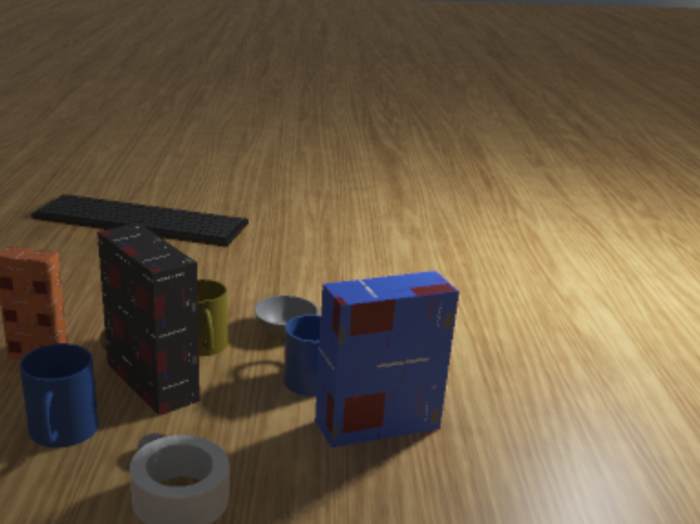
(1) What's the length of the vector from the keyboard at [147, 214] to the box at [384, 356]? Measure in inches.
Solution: 33.2 inches.
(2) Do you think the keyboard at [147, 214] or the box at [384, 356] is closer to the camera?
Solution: The box.
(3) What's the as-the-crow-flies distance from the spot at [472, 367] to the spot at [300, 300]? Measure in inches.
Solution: 11.4 inches.
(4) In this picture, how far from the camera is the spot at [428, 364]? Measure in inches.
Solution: 40.5 inches.
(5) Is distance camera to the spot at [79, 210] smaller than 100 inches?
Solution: Yes.
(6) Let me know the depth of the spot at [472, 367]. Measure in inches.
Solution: 48.5 inches.
